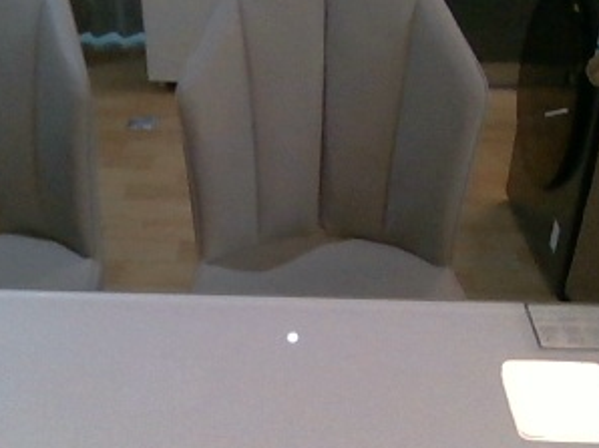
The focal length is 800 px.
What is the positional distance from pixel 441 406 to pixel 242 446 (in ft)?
0.558

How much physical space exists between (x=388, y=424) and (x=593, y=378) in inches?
7.66

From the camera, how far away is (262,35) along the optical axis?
1188 mm

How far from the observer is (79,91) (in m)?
1.141

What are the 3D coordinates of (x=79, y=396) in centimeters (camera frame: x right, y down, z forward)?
(-18.7, 14.7, 65.8)

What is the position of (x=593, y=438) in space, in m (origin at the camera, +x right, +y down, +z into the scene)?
(0.232, 0.170, 0.631)

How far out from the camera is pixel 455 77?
1.160m

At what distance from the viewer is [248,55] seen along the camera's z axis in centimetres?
119.4

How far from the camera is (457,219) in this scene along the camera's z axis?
1245mm

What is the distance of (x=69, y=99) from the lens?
44.99 inches

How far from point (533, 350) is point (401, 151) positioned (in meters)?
0.560

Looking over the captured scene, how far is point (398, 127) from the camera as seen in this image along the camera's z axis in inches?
48.51

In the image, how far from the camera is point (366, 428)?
0.632 meters

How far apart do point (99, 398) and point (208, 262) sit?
2.068 ft

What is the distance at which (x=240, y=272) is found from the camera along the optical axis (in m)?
1.272

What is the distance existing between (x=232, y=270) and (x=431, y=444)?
699 millimetres

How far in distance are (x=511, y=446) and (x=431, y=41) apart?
69.8 cm

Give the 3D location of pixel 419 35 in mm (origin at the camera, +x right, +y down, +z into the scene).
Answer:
(167, -263, 1178)
